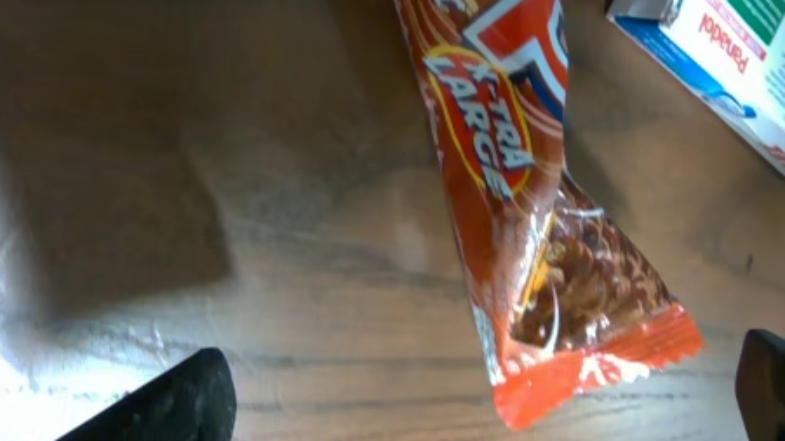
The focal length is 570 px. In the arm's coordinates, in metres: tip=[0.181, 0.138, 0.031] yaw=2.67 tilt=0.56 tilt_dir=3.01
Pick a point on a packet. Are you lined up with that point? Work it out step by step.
Packet: at (585, 325)
Where the gripper would land: (376, 290)
Gap right in the image ~ 0.038 m
Gap up in the image ~ -0.004 m
Image right, in the arm's axes = (cos(yaw), sin(yaw)) = (cos(2.67), sin(2.67)) = (-0.891, 0.454)
Image up, in the arm's axes = (-sin(yaw), cos(yaw)) = (-0.454, -0.891)
Move = gap right * image right + gap up * image up = 0.038 * (-0.891, 0.454) + (-0.004) * (-0.454, -0.891) = (-0.032, 0.021) m
New position = tip + move = (0.181, 0.138) + (-0.032, 0.021) = (0.149, 0.159) m
Distance to move = sqrt((-0.032)**2 + 0.021**2) = 0.038 m
Lined up (within 0.02 m)? 0.038 >= 0.02, so no
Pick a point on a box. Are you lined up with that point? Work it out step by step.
Box: at (754, 6)
Where the gripper would land: (376, 290)
Gap right in the image ~ 0.091 m
Gap up in the image ~ 0.066 m
Image right, in the arm's axes = (cos(yaw), sin(yaw)) = (cos(2.67), sin(2.67)) = (-0.891, 0.454)
Image up, in the arm's axes = (-sin(yaw), cos(yaw)) = (-0.454, -0.891)
Move = gap right * image right + gap up * image up = 0.091 * (-0.891, 0.454) + 0.066 * (-0.454, -0.891) = (-0.111, -0.017) m
New position = tip + move = (0.181, 0.138) + (-0.111, -0.017) = (0.070, 0.121) m
Distance to move = sqrt((-0.111)**2 + (-0.017)**2) = 0.112 m
Lined up (within 0.02 m)? 0.112 >= 0.02, so no
